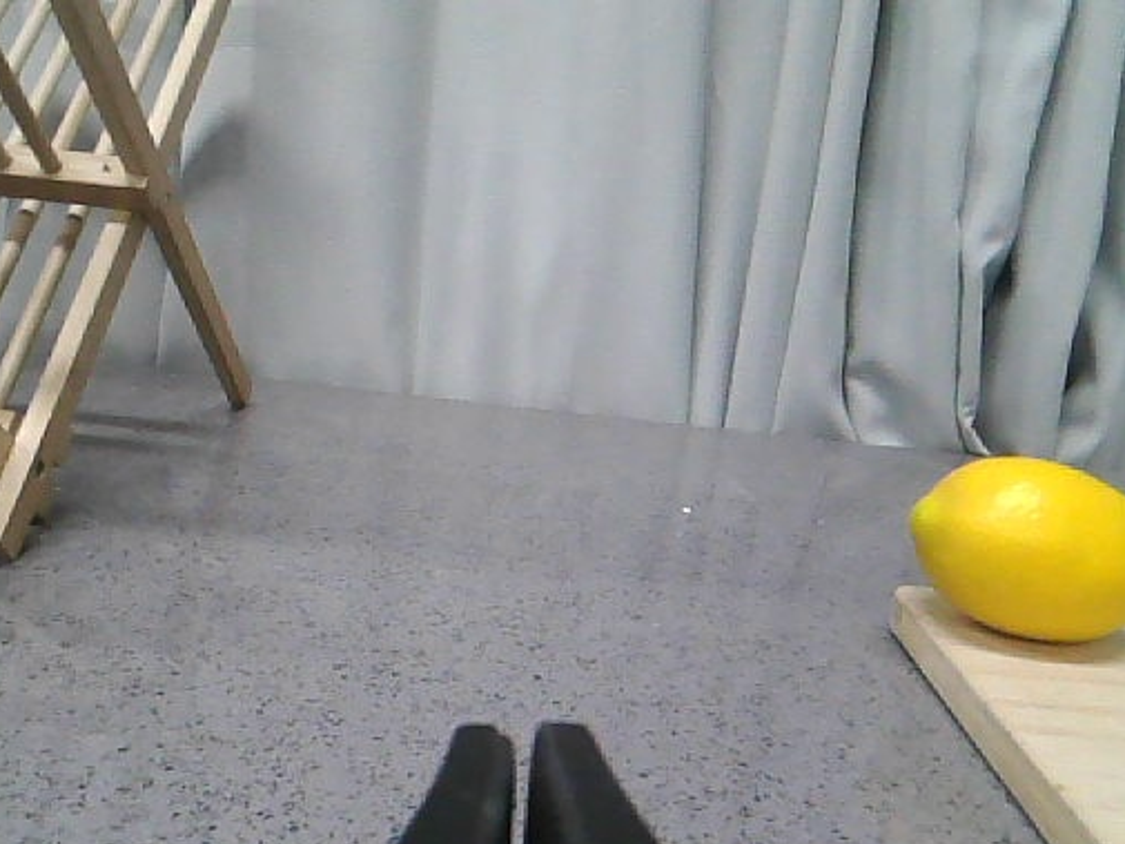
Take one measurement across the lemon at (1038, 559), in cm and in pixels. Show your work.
Real size ≈ 6.3 cm
Edge pixels: (1038, 459), (1038, 638)
Apparent size = 638 − 459 = 179 px
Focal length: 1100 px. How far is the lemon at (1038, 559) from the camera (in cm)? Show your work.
Depth = focal length × real size ÷ apparent size = 1100 × 6.3 ÷ 179 = 38.7 cm
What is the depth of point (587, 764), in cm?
10.2
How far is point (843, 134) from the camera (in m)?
0.692
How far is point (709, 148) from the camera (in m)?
0.733
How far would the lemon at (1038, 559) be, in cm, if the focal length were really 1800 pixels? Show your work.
Depth = focal length × real size ÷ apparent size = 1800 × 6.3 ÷ 179 = 63.4 cm
